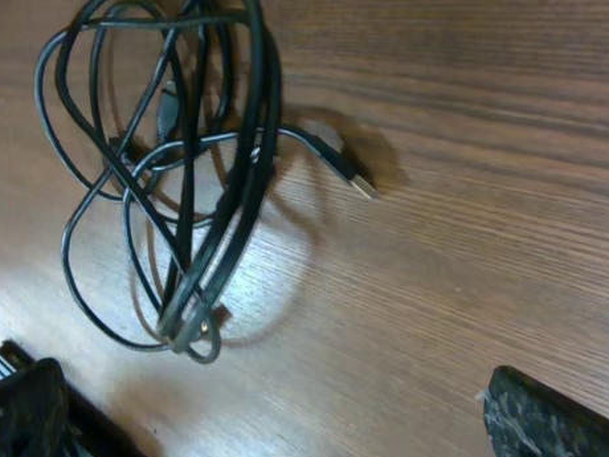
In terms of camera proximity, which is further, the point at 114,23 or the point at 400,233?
the point at 114,23

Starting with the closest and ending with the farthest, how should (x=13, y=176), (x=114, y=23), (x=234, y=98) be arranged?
(x=234, y=98), (x=114, y=23), (x=13, y=176)

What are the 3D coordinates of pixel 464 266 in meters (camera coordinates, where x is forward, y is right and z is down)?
(0.190, 0.069, 0.017)

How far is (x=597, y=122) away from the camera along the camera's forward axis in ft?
0.504

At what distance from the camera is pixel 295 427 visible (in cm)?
27.1

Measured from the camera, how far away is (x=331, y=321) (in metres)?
0.237

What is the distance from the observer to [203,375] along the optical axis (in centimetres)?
31.4

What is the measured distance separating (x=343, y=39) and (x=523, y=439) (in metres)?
0.173

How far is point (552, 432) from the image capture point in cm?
7.5

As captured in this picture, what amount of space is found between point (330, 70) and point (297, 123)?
3.1 cm

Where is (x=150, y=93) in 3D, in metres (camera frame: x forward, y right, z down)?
(0.274, -0.101, -0.088)

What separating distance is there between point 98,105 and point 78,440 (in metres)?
0.326

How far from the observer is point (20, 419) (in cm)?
7.5

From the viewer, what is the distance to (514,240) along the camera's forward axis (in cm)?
17.7

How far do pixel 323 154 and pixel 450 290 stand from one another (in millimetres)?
85

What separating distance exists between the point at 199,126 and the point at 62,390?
196 mm

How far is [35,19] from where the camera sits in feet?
1.126

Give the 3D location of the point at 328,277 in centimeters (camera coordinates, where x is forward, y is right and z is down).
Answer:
(23.2, 1.3, 2.6)

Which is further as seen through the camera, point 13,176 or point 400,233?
point 13,176

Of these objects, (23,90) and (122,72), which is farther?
(23,90)

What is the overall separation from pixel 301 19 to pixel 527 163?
12.3 centimetres

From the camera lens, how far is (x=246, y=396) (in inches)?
11.48

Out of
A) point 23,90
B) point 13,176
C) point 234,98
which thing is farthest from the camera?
point 13,176
